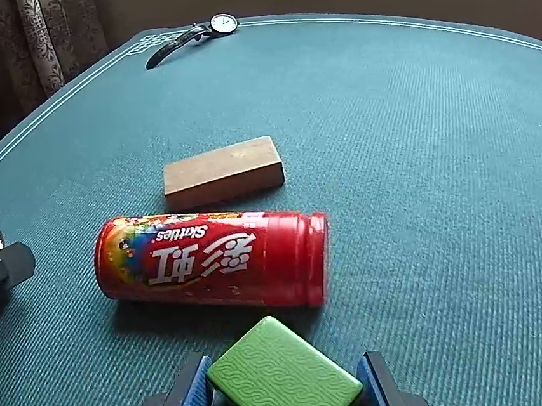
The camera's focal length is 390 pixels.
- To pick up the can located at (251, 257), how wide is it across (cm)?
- Roughly 3.3 cm.
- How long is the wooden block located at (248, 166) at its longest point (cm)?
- I make the wooden block located at (248, 166) about 5.8 cm.
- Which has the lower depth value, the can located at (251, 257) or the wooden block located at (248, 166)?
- The can, I think.
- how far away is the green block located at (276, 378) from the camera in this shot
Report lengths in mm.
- I'd say 107 mm.
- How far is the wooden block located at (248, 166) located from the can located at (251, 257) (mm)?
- Around 69 mm.
